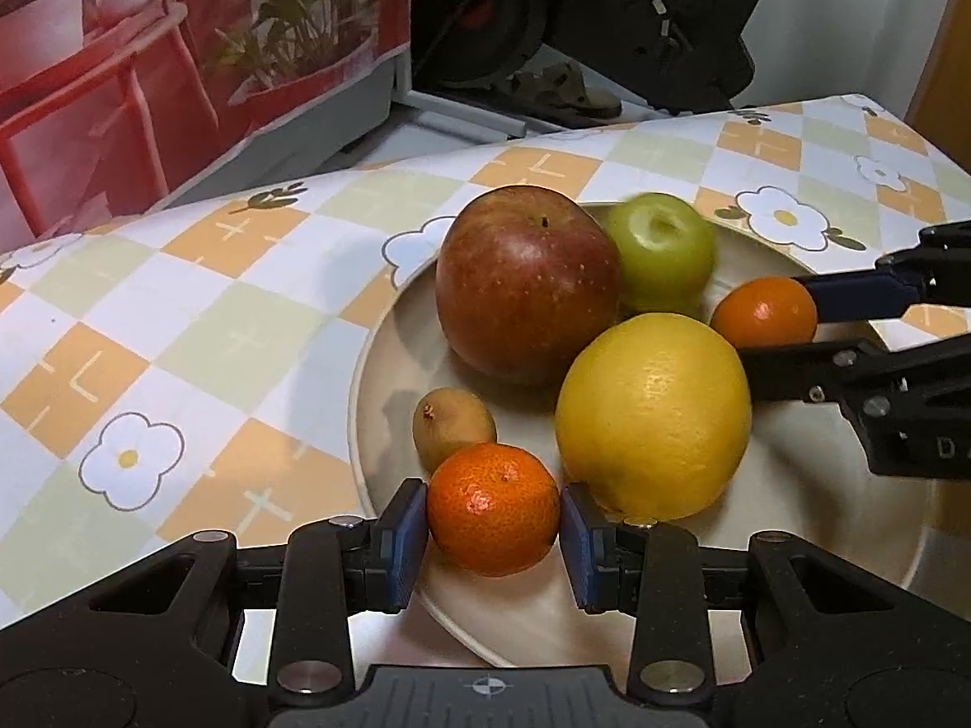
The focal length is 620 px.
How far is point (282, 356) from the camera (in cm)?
22.8
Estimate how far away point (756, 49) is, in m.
1.145
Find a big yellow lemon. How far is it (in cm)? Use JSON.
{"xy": [657, 415], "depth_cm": 15.0}
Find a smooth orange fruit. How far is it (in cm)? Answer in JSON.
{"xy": [764, 312], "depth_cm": 19.5}
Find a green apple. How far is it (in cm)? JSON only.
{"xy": [661, 248], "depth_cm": 21.4}
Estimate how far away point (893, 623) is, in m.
0.061
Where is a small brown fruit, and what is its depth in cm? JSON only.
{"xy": [455, 426], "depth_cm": 17.2}
